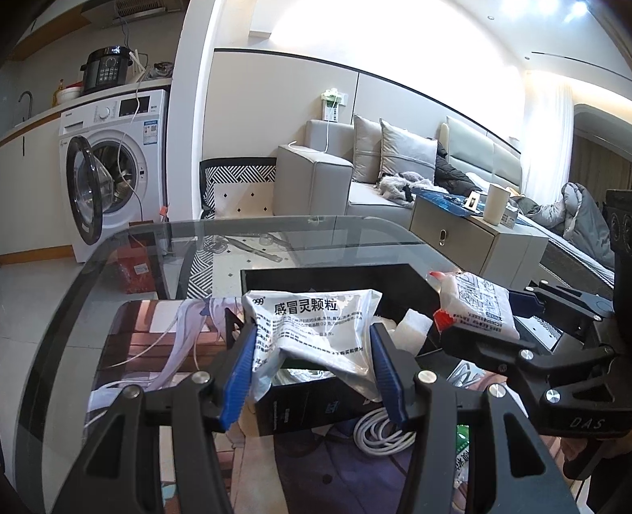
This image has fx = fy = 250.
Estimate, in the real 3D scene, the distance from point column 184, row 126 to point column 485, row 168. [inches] The distance is about 106.7 inches.
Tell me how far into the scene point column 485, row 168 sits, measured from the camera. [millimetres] It's roughly 2088 millimetres from the lens.
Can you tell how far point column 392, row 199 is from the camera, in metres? That's 1.229 metres.
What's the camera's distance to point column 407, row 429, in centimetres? Close to 6.2 centimetres.
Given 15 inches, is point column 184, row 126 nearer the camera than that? nope
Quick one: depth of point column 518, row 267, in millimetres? It's 808 millimetres away.
